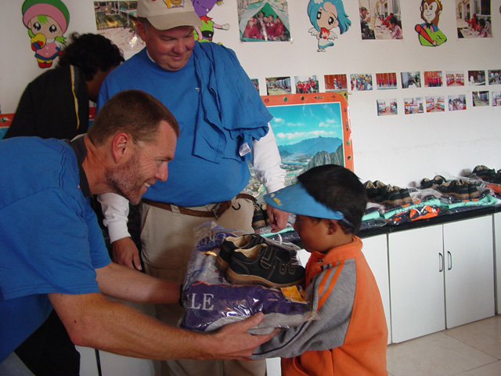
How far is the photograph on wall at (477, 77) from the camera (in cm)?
336.9
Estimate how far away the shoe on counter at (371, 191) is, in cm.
285.2
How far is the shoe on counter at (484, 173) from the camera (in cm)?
324.0
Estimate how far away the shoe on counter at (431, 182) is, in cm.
311.1
